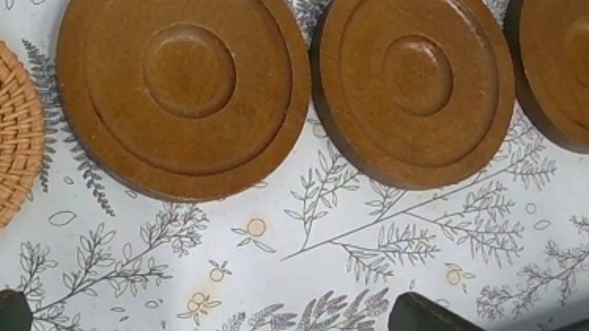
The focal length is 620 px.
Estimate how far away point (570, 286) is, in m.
0.326
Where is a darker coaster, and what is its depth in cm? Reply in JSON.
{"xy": [585, 29], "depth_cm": 33.2}
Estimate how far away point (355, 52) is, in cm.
28.1
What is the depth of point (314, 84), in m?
0.278
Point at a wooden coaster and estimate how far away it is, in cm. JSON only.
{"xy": [185, 70], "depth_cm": 25.9}
